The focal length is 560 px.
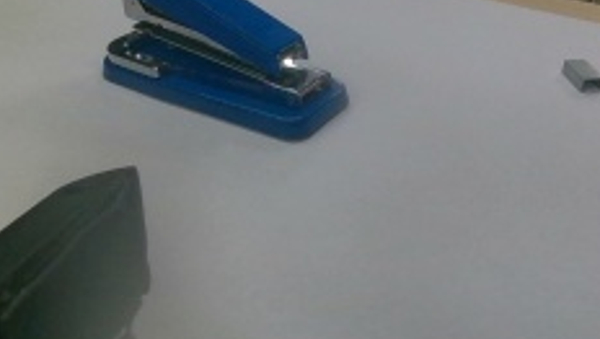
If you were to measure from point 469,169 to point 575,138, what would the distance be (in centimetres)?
6.1

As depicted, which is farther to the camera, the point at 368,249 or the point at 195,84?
the point at 195,84

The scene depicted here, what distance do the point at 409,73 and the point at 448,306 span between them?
16.4 centimetres

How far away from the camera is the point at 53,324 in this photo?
69 mm

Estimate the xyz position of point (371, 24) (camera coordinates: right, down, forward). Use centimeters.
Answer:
(4.8, -9.7, 36.8)

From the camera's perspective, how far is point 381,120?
27.2cm

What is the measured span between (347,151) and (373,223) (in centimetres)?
4.9

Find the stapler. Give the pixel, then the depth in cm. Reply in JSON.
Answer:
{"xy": [215, 50], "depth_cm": 28.3}

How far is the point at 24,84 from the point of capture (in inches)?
12.38

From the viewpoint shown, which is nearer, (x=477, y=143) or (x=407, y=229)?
(x=407, y=229)

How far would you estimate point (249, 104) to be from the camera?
10.58 inches

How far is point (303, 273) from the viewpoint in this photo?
0.640 ft

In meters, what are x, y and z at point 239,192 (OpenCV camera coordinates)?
(-0.024, 0.009, 0.232)

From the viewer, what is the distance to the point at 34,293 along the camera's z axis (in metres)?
0.066

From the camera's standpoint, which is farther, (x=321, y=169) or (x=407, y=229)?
(x=321, y=169)

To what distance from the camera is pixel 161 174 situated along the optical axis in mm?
244

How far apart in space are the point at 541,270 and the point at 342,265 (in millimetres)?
70

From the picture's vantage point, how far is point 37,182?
24.3cm
